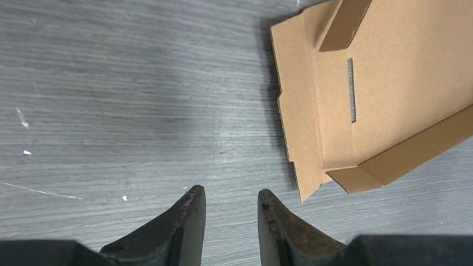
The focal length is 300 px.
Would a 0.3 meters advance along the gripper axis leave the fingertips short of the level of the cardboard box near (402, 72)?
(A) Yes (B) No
B
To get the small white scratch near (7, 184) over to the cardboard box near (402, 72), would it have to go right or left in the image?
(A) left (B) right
B
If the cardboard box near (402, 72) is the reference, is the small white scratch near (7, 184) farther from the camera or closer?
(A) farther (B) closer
B
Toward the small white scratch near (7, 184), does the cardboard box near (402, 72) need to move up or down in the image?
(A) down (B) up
A
